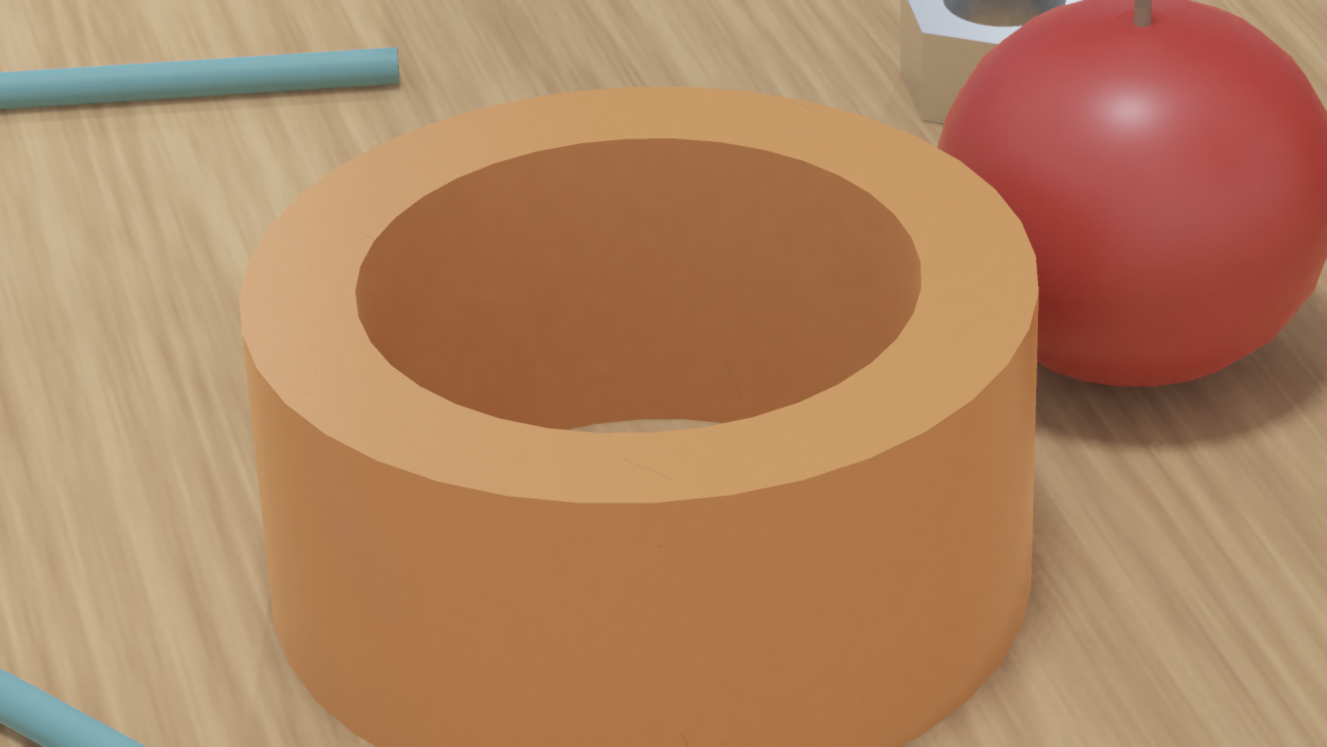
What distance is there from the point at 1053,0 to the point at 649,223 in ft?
0.419

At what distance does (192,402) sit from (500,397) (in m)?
0.051

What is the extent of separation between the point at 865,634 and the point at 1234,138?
0.332 ft

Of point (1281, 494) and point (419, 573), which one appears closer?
point (419, 573)

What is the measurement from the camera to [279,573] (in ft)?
1.665

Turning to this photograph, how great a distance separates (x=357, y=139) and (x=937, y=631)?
187 mm

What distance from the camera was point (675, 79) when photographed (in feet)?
2.145

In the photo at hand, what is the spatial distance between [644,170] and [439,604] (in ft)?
0.294

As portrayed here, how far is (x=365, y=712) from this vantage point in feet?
1.633

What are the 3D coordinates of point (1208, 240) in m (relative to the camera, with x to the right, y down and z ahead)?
(0.077, -0.019, 0.534)

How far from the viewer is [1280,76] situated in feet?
1.787

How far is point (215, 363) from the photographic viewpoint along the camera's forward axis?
0.581 metres

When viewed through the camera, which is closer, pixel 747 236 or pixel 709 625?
pixel 709 625

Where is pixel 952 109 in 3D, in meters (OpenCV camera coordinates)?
(0.043, -0.039, 0.559)

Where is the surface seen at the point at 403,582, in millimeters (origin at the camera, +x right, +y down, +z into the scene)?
(-33, 27, 479)

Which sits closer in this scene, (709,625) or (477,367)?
(709,625)

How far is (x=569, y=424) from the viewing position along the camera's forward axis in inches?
22.12

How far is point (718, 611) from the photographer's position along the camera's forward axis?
0.471m

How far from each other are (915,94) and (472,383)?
0.416 feet

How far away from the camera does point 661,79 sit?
0.654 metres

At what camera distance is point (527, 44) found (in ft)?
2.187
